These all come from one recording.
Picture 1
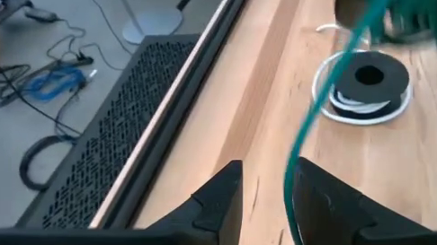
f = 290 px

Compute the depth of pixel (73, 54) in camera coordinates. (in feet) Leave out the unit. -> 6.3
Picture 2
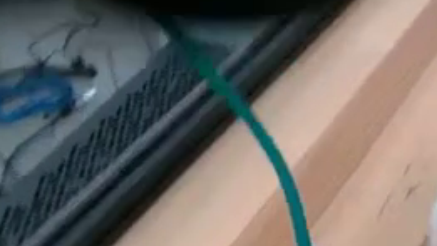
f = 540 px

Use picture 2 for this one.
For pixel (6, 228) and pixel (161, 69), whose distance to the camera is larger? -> pixel (161, 69)
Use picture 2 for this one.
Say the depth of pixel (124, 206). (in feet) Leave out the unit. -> 0.9
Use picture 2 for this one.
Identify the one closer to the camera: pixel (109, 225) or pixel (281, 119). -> pixel (109, 225)
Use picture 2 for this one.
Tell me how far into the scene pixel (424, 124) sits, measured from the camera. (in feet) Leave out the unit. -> 0.9
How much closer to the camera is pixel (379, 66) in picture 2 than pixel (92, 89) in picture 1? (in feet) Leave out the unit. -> 4.3
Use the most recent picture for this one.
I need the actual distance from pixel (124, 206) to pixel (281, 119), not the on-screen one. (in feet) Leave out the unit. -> 0.3
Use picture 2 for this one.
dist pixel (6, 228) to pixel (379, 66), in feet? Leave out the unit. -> 1.3
